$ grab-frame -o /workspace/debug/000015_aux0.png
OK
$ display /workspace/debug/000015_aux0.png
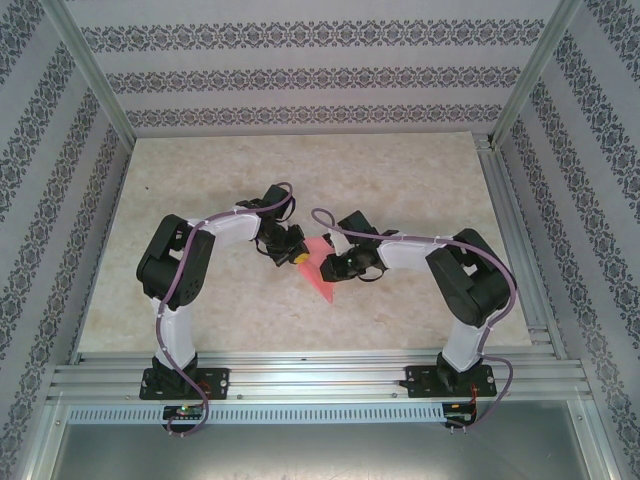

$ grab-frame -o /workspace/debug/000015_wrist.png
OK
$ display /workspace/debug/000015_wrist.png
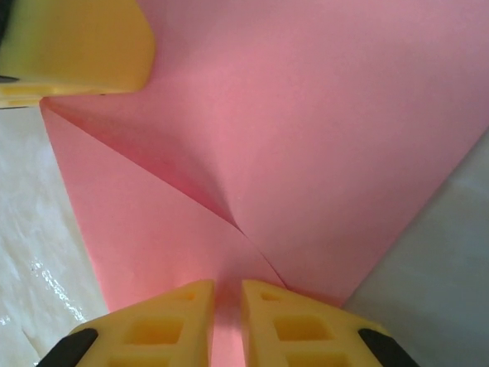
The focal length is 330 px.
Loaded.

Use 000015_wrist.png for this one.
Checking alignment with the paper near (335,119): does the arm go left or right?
right
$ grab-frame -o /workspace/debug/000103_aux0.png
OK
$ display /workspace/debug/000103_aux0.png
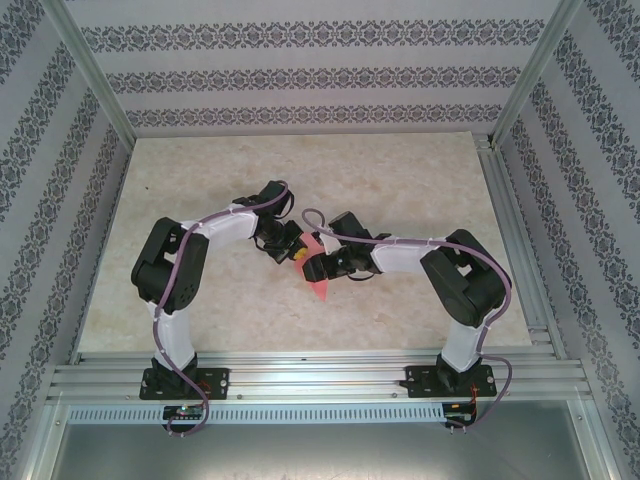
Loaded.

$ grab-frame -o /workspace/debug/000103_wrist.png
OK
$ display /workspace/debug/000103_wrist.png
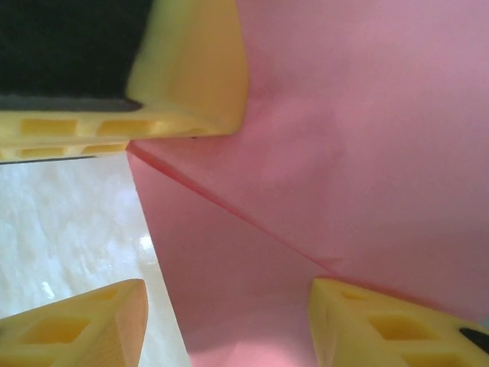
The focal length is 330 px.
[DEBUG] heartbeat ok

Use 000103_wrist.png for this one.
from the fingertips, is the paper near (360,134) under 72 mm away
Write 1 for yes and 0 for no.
1
